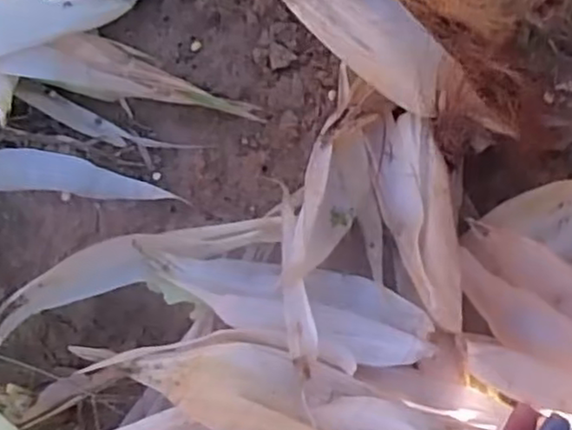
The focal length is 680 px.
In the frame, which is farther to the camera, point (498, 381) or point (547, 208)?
point (547, 208)

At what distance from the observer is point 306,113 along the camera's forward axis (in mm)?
594

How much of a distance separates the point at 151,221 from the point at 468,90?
10.64 inches

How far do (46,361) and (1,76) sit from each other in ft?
0.756

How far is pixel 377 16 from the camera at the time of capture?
1.574 ft

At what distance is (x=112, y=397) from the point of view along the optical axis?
0.538 m

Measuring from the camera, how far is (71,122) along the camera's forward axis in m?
0.588

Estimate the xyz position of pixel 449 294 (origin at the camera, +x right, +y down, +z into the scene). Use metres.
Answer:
(0.120, 0.059, 0.493)

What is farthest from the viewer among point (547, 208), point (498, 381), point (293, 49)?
point (293, 49)

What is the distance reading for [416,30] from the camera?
1.594ft

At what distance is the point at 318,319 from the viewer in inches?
20.08

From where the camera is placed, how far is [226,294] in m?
0.514

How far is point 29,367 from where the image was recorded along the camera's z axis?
58.7 cm

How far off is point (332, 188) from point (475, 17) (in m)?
0.184

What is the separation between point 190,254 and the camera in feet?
1.755

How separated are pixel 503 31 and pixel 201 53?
0.844 feet

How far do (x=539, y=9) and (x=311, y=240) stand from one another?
0.321 meters

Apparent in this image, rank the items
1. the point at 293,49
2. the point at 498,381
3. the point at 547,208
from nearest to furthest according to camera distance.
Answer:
the point at 498,381, the point at 547,208, the point at 293,49

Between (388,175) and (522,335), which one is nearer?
(522,335)

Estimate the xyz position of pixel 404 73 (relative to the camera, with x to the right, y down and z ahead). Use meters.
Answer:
(0.087, -0.104, 0.501)

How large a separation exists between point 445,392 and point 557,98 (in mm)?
288

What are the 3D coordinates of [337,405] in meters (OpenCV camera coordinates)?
(0.037, 0.137, 0.483)

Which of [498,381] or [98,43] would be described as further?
[98,43]
